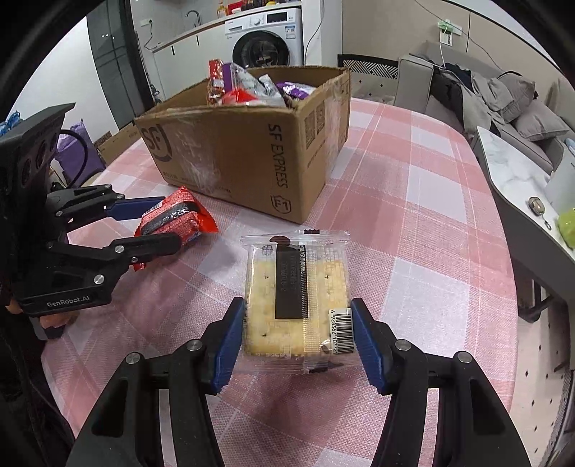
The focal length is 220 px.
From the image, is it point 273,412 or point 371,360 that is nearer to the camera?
point 371,360

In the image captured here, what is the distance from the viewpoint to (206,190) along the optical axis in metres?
0.252

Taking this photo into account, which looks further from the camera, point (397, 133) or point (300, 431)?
point (397, 133)

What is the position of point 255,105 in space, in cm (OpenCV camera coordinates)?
(-3.0, -10.2, 13.2)

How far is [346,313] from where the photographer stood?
0.383 ft

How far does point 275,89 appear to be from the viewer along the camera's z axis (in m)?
0.195

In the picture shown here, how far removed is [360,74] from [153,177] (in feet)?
8.519

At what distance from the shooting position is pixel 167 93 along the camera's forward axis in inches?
91.69

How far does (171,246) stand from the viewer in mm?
165

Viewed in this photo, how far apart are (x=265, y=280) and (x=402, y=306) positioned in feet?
0.404

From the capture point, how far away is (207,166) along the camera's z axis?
8.19 inches

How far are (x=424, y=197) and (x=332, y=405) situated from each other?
0.842 feet

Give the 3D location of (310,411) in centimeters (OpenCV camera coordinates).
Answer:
(0.9, 11.8, 12.8)

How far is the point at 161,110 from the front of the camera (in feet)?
0.707

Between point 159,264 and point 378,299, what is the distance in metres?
0.226

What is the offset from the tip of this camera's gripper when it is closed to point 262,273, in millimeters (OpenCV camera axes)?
(-22, -21, 3)

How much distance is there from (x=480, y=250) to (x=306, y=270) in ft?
0.742

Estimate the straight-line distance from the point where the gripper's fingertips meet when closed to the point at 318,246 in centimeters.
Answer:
4.2

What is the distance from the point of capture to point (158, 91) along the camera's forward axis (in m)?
2.203

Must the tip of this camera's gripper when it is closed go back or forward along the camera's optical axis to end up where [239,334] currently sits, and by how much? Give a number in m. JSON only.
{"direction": "back", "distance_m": 0.027}

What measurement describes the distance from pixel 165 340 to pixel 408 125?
1.792 feet

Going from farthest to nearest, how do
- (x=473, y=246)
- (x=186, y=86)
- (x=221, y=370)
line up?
(x=186, y=86), (x=473, y=246), (x=221, y=370)

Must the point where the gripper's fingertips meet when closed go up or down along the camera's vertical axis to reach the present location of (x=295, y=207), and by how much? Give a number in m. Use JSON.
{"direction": "up", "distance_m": 0.075}

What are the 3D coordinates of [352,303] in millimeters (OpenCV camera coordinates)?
(31, 30, 117)

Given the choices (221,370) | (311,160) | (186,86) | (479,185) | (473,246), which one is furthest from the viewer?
(186,86)

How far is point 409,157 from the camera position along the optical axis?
300 mm
